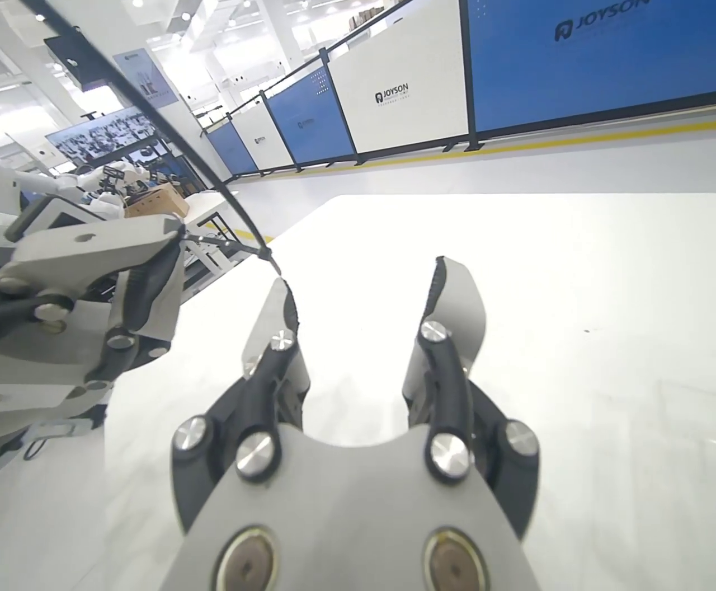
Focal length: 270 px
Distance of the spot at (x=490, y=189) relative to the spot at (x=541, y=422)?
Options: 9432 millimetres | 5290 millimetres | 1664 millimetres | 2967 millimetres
1664 millimetres

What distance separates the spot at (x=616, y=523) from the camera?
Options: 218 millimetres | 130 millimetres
130 millimetres

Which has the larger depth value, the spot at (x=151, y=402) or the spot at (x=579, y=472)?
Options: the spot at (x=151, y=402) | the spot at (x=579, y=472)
the spot at (x=151, y=402)

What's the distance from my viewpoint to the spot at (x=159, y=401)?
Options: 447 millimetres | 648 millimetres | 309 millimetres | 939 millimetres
309 millimetres

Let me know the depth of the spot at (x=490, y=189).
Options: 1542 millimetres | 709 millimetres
1542 millimetres

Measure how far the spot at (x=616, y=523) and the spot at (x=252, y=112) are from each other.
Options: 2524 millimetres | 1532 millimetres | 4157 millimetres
4157 millimetres

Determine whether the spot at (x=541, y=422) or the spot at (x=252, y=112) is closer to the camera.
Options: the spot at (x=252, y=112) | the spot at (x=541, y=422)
the spot at (x=541, y=422)

